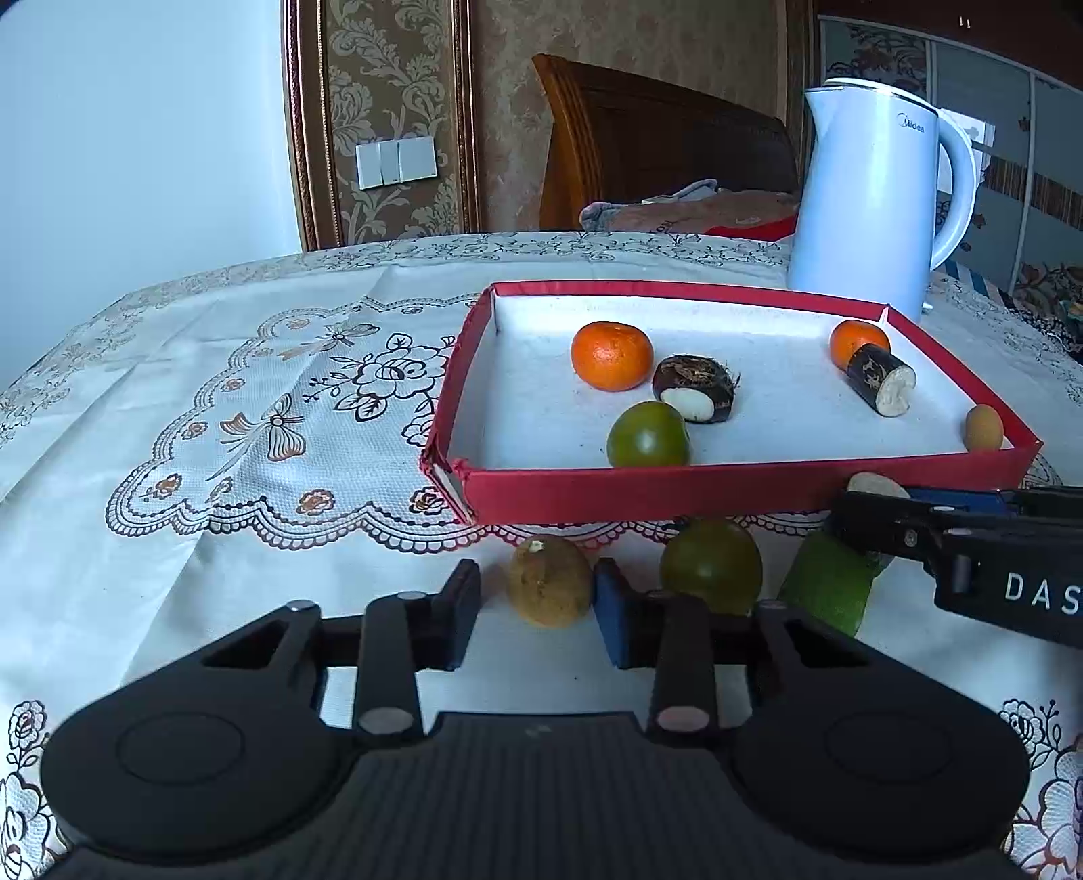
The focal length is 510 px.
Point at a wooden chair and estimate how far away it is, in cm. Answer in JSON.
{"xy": [643, 135], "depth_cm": 121.6}
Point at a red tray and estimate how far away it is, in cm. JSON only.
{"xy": [677, 485], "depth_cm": 17.5}
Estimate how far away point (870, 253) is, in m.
0.355
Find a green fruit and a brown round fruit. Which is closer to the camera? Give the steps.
Green fruit: at (649, 437), depth ~ 19.3 cm
Brown round fruit: at (549, 589), depth ~ 14.4 cm
Compare the depths: 14.4 < 19.3
Answer: brown round fruit
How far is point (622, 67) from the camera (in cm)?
118.5
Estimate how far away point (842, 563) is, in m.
0.137
